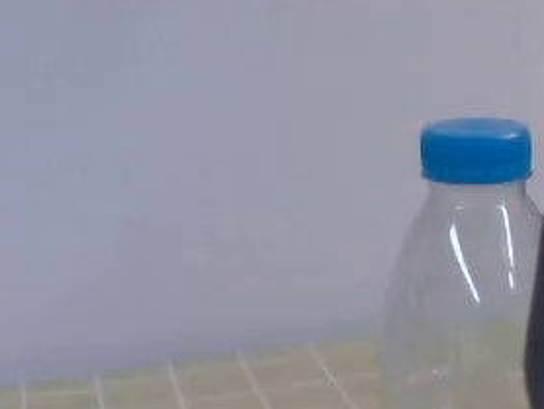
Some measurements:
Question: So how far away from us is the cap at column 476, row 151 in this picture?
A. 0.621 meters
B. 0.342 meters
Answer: B

